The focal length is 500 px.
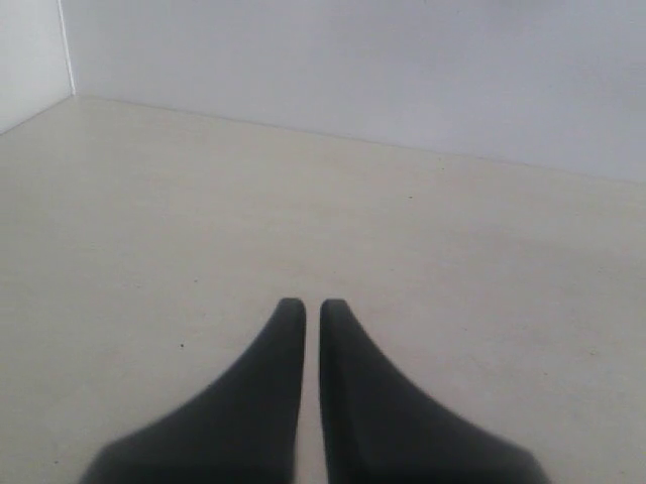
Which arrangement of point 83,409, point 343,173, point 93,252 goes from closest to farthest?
point 83,409
point 93,252
point 343,173

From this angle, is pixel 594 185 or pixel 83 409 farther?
pixel 594 185

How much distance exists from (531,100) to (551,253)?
197 mm

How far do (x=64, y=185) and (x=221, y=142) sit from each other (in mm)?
178

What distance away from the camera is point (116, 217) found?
0.45 m

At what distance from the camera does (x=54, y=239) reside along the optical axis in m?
0.41

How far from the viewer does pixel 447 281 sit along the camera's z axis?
1.343ft

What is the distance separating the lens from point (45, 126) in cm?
58.1

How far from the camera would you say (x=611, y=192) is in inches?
22.65

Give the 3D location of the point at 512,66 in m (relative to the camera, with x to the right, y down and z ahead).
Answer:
(0.207, -0.167, 0.544)

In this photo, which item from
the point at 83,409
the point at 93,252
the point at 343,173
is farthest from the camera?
the point at 343,173

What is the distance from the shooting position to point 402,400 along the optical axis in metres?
0.07

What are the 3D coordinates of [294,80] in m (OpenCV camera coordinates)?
(-0.032, -0.165, 0.589)

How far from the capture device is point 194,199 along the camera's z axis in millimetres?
481

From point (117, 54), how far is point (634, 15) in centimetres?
56.5

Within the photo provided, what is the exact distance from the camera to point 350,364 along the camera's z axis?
0.276ft

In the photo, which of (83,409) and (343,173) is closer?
(83,409)

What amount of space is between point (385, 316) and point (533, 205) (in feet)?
0.85

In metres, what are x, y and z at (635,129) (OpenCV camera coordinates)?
(0.357, -0.102, 0.571)

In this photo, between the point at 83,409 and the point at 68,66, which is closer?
the point at 83,409

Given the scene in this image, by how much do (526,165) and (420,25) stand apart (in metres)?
0.22

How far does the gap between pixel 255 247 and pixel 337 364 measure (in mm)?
346

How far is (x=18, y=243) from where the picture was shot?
15.90 inches
